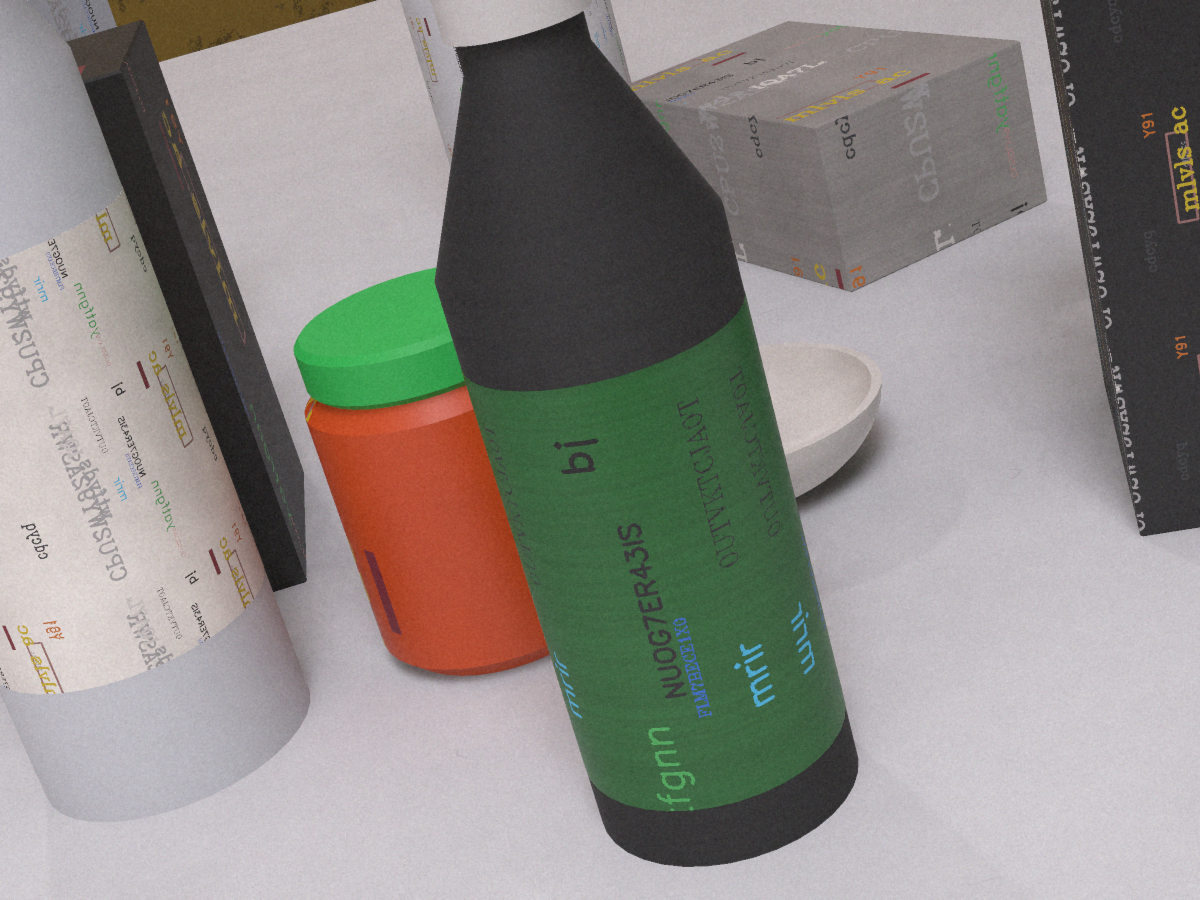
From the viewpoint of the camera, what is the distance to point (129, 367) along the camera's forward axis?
1.532 ft

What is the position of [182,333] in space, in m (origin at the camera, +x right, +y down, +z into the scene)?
(-0.123, -0.034, 0.568)

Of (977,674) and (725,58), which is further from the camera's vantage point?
(725,58)

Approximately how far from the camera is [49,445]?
0.458m

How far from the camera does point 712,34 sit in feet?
3.836

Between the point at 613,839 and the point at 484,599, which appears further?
the point at 484,599

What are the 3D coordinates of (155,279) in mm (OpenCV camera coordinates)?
(-112, -43, 486)

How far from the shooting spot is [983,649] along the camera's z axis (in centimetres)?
46.7

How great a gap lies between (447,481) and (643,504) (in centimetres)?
11.9

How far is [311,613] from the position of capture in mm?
582

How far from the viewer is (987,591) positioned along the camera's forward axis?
0.492 meters

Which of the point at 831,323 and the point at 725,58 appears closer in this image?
the point at 831,323

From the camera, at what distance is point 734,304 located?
1.260ft

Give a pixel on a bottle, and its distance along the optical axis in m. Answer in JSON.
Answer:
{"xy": [635, 447], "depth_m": 0.377}

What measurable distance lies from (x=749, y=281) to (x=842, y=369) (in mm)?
163

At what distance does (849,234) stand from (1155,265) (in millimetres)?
245

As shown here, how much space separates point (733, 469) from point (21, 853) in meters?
0.232

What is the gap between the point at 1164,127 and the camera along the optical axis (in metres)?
0.450
